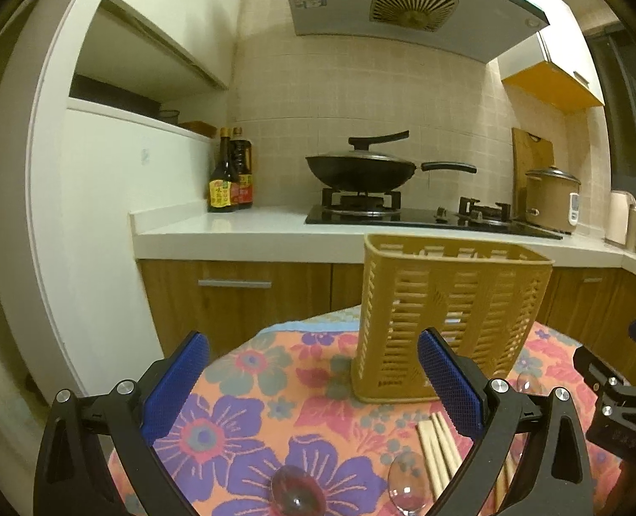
> At what distance from the camera does the surface at (439, 194) appear, in inches? Just the number.
38.1
> distance camera the surface at (307, 119)
In inches, please. Just the number.
35.7
> Depth to the surface at (294, 343), please. In inches, please. Just the number.
11.9
> Which one is deeper in the image, the surface at (300, 467) or the surface at (135, 249)?
surface at (135, 249)
